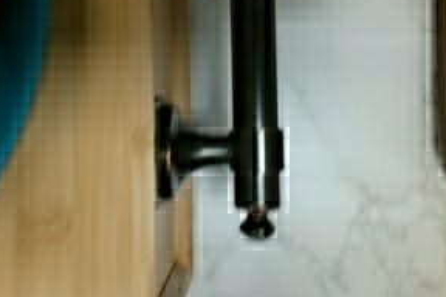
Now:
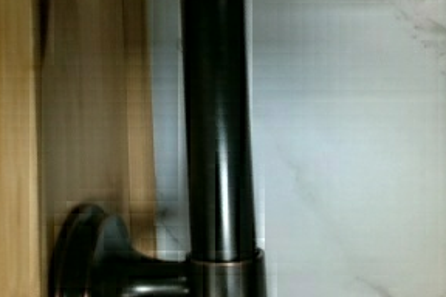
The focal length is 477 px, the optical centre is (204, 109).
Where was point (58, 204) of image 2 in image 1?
[151, 83]
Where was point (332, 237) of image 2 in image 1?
[326, 145]
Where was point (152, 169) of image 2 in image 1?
[188, 91]
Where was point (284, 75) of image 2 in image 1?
[292, 20]
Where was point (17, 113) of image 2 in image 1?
[137, 14]
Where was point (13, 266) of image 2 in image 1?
[135, 110]
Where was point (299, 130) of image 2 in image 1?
[303, 63]
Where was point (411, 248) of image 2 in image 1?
[385, 153]
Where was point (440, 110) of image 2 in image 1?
[411, 48]
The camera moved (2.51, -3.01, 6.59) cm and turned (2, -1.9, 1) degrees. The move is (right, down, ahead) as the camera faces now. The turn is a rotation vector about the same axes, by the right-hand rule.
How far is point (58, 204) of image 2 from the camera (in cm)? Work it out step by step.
Same point in image 1: (151, 83)
Lens distortion: small
With the camera's turn undone = (151, 83) rotated by (-2, 1.9, -1) degrees = (167, 101)
Parallax in x = 167 - 58 = 109 px
Pixels from centre = 167 - 204 = -37 px
Depth = (focal length * move right - pixels from centre * move ahead) / parallax = (477 * 2.51 - (-37) * 6.59) / 109 = (1197.27 - (-243.83)) / 109 = 1441.1 / 109 = 13.2 cm
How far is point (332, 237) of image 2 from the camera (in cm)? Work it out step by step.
Same point in image 1: (326, 145)
Lens distortion: small
With the camera's turn undone = (326, 145) rotated by (-2, 1.9, -1) degrees = (344, 160)
Parallax in y = 160 - 237 = -77 px
Pixels from centre = 160 - 109 = 51 px
Depth = (focal length * move down - pixels from centre * move ahead) / parallax = (477 * (-3.01) - 51 * 6.59) / (-77) = (-1435.77 - 336.09) / (-77) = -1771.86 / (-77) = 23.0 cm
